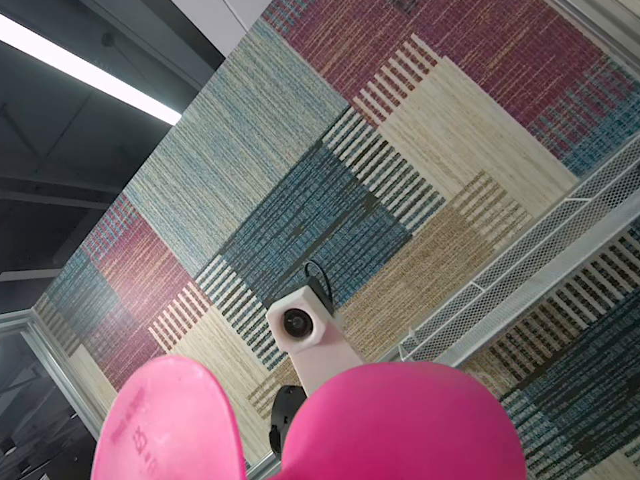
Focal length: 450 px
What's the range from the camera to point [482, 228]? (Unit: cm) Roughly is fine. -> 76 centimeters
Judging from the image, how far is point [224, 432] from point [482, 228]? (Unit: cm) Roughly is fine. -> 72 centimeters
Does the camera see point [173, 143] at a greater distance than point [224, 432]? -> Yes
